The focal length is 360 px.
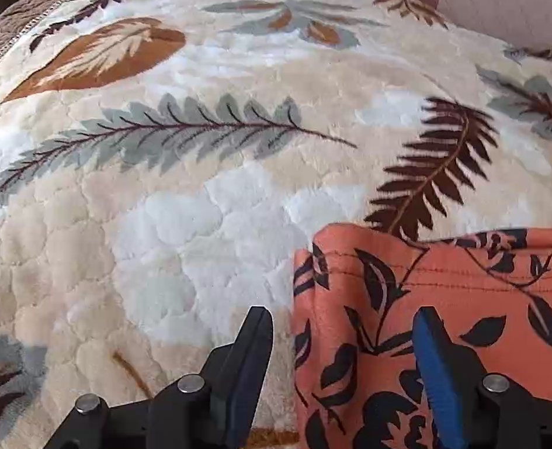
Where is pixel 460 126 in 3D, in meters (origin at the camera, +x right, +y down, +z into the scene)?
(0.132, -0.073, 0.230)

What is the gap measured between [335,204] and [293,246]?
3.4 centimetres

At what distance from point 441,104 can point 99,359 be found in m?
0.27

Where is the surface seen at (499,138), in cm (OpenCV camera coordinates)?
(16.6, -6.6, 22.7)

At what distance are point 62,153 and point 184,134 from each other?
0.08m

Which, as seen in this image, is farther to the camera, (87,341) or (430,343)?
(87,341)

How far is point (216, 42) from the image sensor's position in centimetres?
26.7

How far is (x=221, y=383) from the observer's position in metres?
0.08

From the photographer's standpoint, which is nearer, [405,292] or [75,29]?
[405,292]

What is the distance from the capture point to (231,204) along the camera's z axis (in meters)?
0.18

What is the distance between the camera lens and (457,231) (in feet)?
0.59

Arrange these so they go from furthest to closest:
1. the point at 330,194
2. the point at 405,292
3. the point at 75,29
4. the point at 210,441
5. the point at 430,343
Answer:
the point at 75,29 → the point at 330,194 → the point at 405,292 → the point at 430,343 → the point at 210,441

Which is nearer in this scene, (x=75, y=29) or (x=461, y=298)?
(x=461, y=298)

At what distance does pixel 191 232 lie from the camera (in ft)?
0.55

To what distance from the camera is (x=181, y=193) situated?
0.18 metres

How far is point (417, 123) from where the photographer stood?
22.7 cm

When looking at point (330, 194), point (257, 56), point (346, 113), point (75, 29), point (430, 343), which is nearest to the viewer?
point (430, 343)

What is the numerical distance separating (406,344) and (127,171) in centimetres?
16.5

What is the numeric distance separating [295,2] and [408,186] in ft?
0.82

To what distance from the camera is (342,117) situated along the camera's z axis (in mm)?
222

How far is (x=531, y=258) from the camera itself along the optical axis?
146 mm

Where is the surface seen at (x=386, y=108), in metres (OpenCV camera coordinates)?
(0.075, -0.081, 0.231)

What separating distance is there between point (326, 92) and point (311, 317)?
0.548 ft
